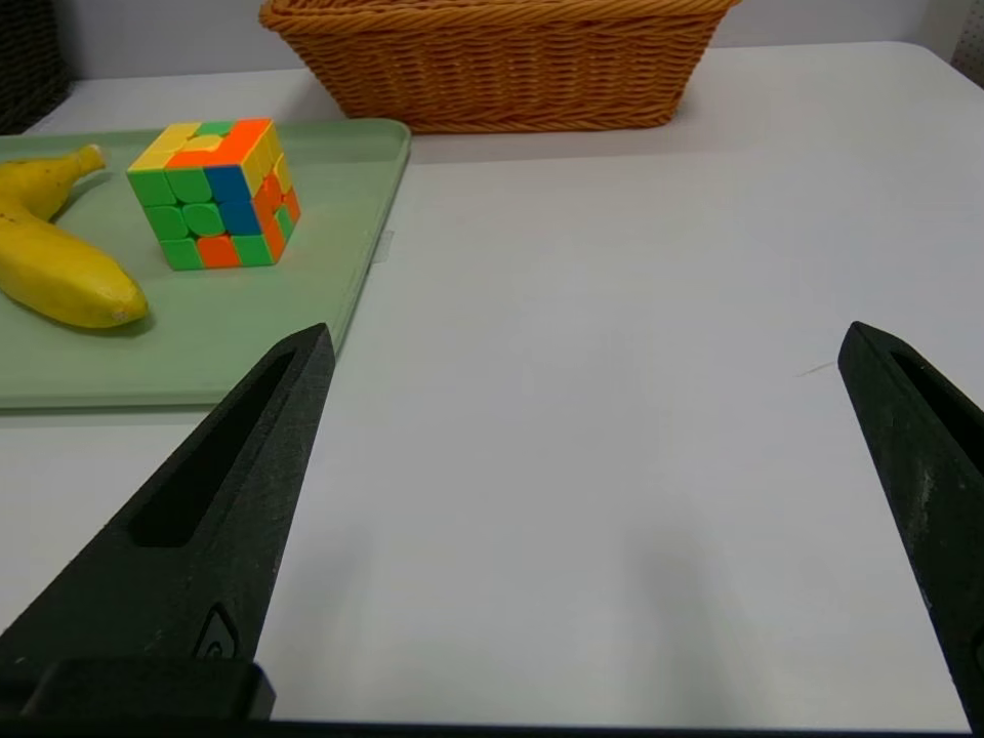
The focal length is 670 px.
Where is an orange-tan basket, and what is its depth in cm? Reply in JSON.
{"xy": [446, 65], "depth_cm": 41.2}
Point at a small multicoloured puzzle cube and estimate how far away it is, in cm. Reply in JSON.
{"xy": [209, 175], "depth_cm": 30.3}
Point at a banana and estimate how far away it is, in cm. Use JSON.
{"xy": [45, 268], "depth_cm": 28.9}
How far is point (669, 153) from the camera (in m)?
0.419
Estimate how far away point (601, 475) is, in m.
0.231
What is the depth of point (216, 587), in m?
0.073
